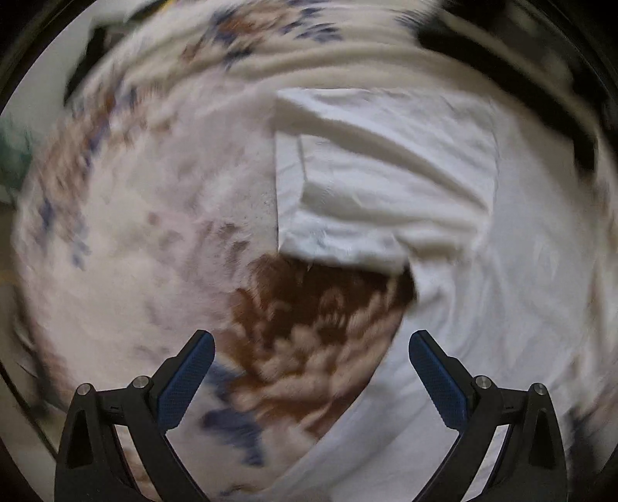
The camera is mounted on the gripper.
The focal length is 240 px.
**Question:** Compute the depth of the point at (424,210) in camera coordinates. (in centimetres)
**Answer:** 17

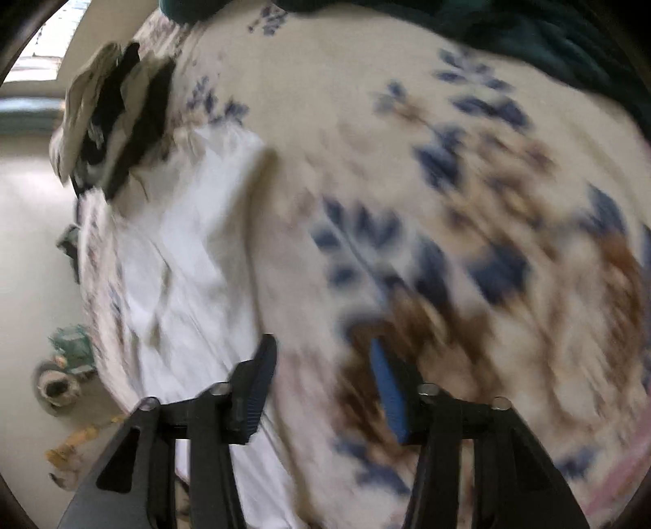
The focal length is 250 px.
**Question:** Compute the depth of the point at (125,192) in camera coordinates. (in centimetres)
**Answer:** 38

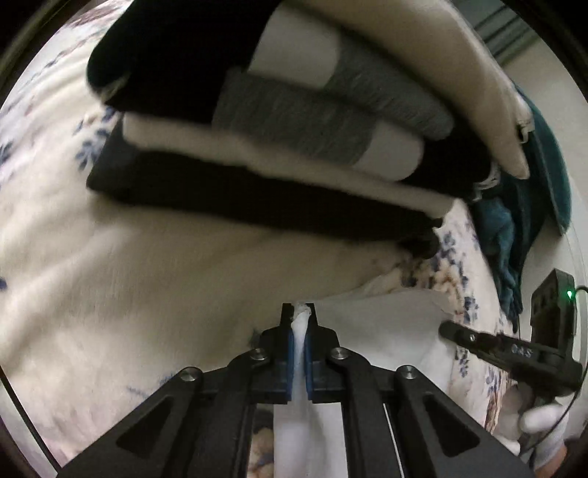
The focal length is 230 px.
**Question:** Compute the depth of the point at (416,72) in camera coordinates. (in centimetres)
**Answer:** 6

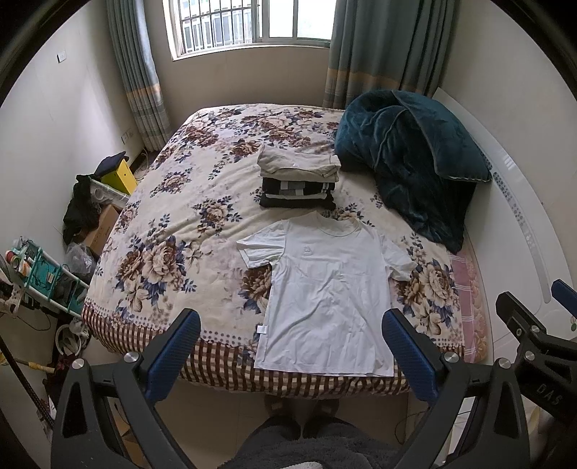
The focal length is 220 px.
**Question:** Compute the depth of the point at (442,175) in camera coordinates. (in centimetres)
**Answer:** 82

